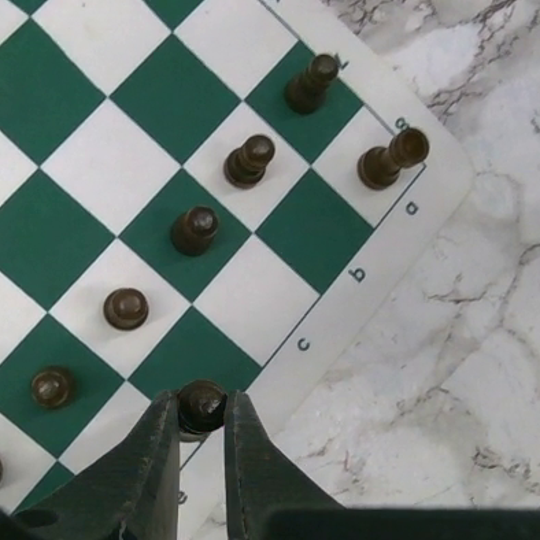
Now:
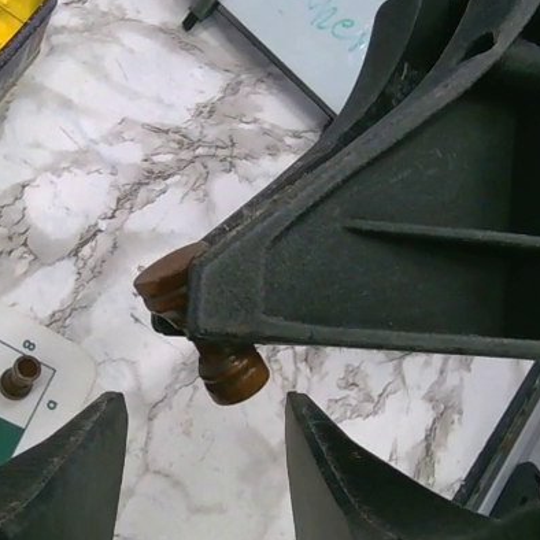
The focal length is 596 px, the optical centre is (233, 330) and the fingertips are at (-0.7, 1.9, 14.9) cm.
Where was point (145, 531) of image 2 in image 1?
[480, 398]
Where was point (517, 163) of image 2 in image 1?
out of view
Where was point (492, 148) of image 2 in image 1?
out of view
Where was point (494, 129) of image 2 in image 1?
out of view
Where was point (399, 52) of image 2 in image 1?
out of view
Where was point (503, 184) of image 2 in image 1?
out of view
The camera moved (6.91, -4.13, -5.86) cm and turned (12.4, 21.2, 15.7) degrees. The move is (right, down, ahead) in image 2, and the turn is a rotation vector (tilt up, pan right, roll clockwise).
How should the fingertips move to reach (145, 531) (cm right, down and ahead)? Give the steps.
Match in image 1: (480, 398)
Lens distortion: small
With the camera's turn undone = (480, 398) rotated by (-12.4, -21.2, -15.7) degrees = (279, 484)
Shift in x = 279 - 145 = 134 px
Pixels from centre = 279 - 233 = 46 px
Depth = (focal length · move right - pixels from centre · move ahead) / shift = (596 · 6.91 - 46 · (-5.86)) / 134 = (4118.36 - (-269.56)) / 134 = 4387.92 / 134 = 32.7 cm
Right of the camera = (x - centre x) · depth / focal length = (145 - 233) · 32.7 / 596 = -4.8 cm
Down from the camera = (y - centre y) · depth / focal length = (531 - 330) · 32.7 / 596 = 11.0 cm
Offset = (right, down, depth) - fingertips = (-4.8, 11.0, 32.7) - (-0.7, 1.9, 14.9) = (-4.1, 9.1, 17.8) cm
Between the fingers? no
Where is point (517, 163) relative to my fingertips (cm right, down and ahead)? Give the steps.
Match in image 1: out of view, so can't triangulate
Estimated depth ≈ 13.2 cm
Right of the camera = (x - centre x) · depth / focal length = (517 - 233) · 13.2 / 596 = 6.3 cm
Down from the camera = (y - centre y) · depth / focal length = (163 - 330) · 13.2 / 596 = -3.7 cm
Offset = (right, down, depth) - fingertips = (6.3, -3.7, 13.2) - (-0.7, 1.9, 14.9) = (7.0, -5.6, -1.7) cm
Between the fingers? no
